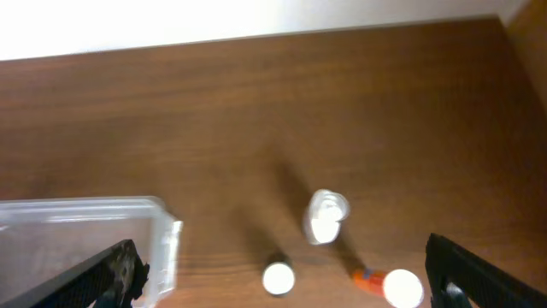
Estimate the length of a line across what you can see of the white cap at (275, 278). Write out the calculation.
Actual span ≈ 3.3 cm
Edges: (262, 278), (294, 278)
Span in the image = 294 - 262 = 32 px
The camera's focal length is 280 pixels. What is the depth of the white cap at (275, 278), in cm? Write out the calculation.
Depth = focal length × actual span / span in the image = 280 × 3.3 / 32 = 28.9 cm
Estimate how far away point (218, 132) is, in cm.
46.8
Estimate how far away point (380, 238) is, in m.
0.404
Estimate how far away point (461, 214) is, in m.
0.413
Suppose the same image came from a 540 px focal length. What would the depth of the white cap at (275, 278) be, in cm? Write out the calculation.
Depth = focal length × actual span / span in the image = 540 × 3.3 / 32 = 55.7 cm
